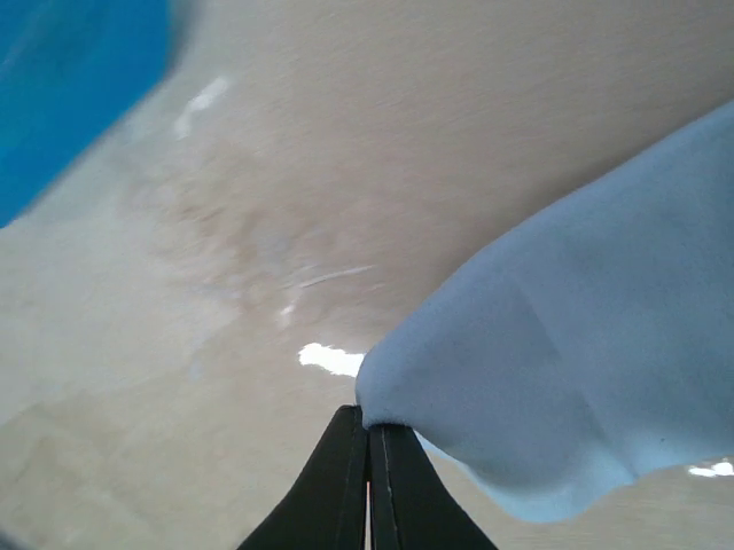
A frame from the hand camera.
[request] depth of the point @ (x=69, y=81)
Answer in m. Tell me briefly.
[reply] Approximately 0.162 m.
[request] If you measured straight from the spot at (x=565, y=382) to the point @ (x=69, y=81) with a ruler, what would you get? Answer in m. Tell me briefly.
[reply] About 0.190 m apart.
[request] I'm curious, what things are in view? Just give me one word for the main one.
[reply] Cloth
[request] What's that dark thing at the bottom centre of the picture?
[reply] It's a pair of gripper jaws.
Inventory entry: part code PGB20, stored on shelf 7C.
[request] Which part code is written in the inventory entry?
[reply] PGB20
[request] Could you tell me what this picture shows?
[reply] A dark two-jawed gripper is pinching a pale blue cloth above a shiny beige surface, with a bright blue object in one corner.
[request] What's the depth to the spot at (x=236, y=335)? Answer in m. Tell me briefly.
[reply] Around 0.150 m.
